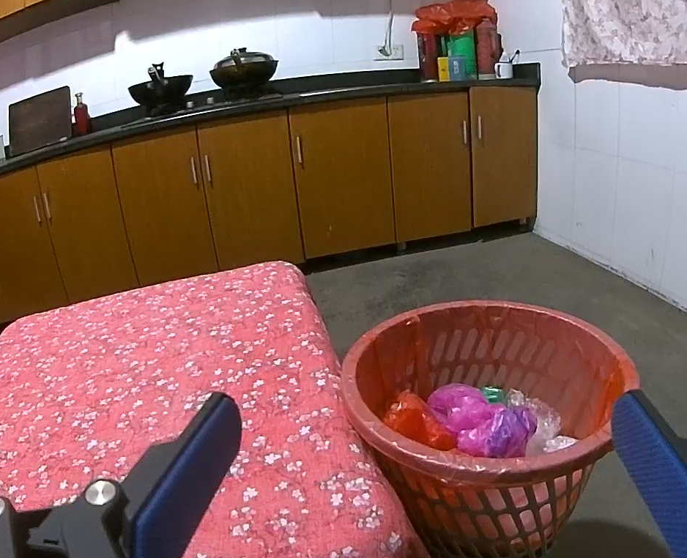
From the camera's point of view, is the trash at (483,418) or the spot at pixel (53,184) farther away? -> The farther one is the spot at pixel (53,184).
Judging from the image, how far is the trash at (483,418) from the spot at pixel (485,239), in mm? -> That's roughly 1826 millimetres.
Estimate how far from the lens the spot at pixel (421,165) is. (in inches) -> 75 inches, roughly.
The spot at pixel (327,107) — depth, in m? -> 1.73 metres from the camera.
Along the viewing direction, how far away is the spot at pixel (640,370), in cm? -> Its depth is about 103 centimetres.
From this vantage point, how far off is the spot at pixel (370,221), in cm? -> Roughly 195 centimetres.
